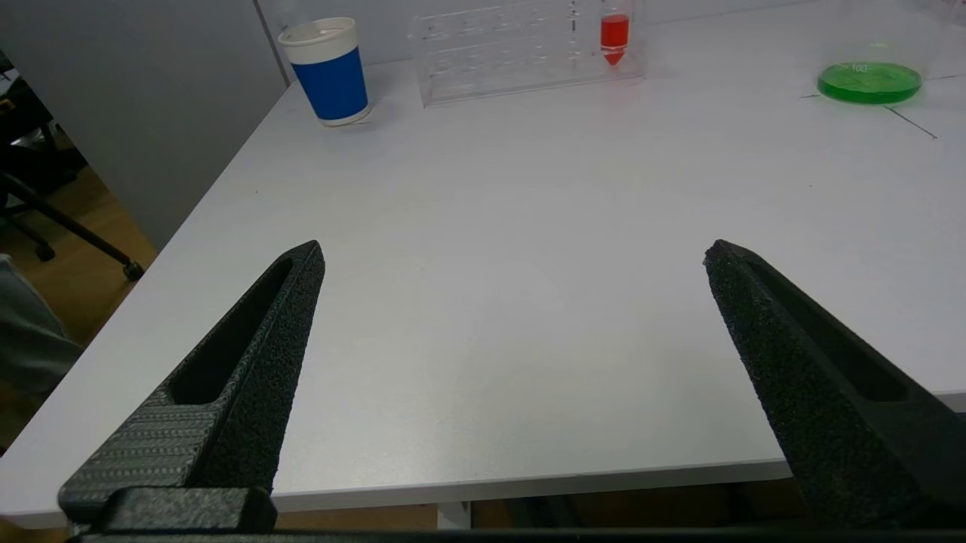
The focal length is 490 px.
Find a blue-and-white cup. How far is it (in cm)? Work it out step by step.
Location: (320, 42)
Opposite edges: (299, 78), (362, 66)
Size in pixels = √((362 − 299)² + (78 − 66)²) = 64 px
Actual size ≈ 6.5 cm
Depth = focal length × actual size / size in pixels = 490 × 6.5 / 64 = 49.8 cm
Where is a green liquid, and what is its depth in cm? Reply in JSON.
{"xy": [853, 81], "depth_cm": 41.0}
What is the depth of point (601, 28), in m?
0.500
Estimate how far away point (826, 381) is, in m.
0.077
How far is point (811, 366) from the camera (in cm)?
8.1
